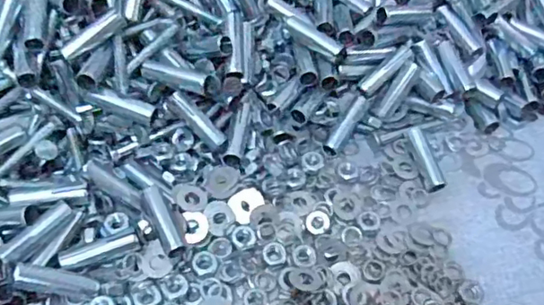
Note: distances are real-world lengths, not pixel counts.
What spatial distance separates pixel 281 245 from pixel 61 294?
0.11 meters

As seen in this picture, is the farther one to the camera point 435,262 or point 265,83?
point 265,83

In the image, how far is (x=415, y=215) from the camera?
1.044 feet

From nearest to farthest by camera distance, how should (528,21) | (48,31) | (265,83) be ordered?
(48,31), (265,83), (528,21)

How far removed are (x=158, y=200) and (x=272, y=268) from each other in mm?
69

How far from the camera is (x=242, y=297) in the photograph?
281 mm

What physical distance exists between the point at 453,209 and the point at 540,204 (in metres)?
0.05

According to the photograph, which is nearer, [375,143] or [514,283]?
[514,283]

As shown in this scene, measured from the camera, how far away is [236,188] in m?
0.31

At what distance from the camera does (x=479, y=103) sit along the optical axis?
35.7cm

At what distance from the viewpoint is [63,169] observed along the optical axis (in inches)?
12.68

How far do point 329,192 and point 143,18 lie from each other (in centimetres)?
15.3

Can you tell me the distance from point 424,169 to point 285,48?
0.11 m

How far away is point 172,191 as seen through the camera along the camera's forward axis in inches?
11.89

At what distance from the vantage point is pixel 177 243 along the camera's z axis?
284 millimetres

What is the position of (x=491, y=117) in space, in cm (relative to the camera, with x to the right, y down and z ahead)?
(13.7, -2.2, 35.3)

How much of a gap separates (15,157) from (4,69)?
0.05 meters

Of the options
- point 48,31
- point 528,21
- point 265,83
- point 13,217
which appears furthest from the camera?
point 528,21

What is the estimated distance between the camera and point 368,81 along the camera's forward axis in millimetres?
351

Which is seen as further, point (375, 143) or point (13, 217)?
point (375, 143)

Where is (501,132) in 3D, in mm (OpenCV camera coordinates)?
(146, -13, 360)

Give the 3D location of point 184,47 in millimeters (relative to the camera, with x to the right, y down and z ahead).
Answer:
(-53, -64, 345)

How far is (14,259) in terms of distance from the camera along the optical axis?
0.27 m
